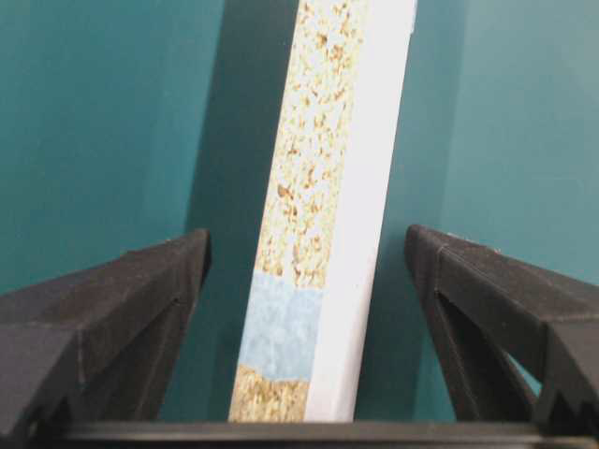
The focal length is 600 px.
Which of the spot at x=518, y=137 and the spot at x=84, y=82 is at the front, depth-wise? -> Between the spot at x=518, y=137 and the spot at x=84, y=82, the one that comes first in depth is the spot at x=518, y=137.
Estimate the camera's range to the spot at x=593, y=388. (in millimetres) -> The spot at x=593, y=388 sits 69 mm from the camera.
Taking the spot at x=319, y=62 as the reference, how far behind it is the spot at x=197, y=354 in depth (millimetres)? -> From the camera, the spot at x=197, y=354 is more distant than the spot at x=319, y=62 by 53 mm.
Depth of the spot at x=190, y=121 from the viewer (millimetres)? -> In this image, the depth of the spot at x=190, y=121 is roughly 183 mm.
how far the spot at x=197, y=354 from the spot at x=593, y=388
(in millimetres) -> The spot at x=593, y=388 lies at a distance from the spot at x=197, y=354 of about 123 mm.
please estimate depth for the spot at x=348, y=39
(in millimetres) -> In camera coordinates, the spot at x=348, y=39 has a depth of 119 mm.
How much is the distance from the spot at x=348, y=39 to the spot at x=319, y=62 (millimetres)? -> From the spot at x=348, y=39 to the spot at x=319, y=62 it is 7 mm.
